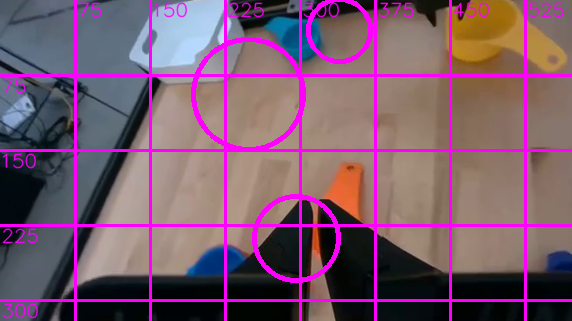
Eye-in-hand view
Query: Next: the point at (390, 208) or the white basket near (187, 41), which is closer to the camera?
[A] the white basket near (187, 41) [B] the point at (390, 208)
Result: B
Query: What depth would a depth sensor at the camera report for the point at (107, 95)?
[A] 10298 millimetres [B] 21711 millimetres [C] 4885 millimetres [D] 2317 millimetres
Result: D
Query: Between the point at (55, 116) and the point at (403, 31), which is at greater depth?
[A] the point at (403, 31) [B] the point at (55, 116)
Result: B
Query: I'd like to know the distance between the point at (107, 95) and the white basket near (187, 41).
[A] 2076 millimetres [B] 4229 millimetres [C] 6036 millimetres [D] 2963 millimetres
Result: A
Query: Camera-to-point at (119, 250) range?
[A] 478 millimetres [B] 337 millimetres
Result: A
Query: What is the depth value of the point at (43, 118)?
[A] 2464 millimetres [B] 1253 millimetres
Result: A
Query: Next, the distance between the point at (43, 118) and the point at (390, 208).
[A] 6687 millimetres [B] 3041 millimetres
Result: B
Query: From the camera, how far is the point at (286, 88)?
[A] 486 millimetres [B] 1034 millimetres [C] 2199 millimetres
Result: A
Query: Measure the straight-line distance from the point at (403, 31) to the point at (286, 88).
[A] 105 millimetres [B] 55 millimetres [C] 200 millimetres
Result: C
